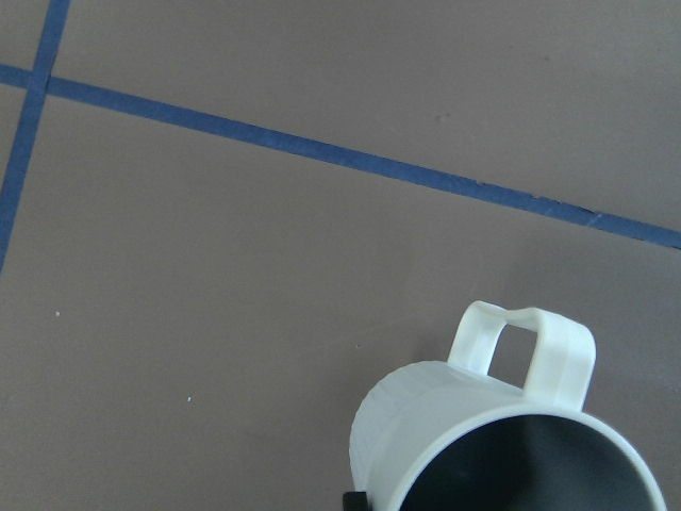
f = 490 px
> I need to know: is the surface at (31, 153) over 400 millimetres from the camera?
no
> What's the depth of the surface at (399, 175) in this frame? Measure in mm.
Close to 264 millimetres.
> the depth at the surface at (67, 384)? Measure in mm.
Its depth is about 248 millimetres.
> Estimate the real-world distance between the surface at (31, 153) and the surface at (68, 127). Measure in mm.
That's roughly 23 millimetres.
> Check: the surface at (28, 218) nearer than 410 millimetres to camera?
yes
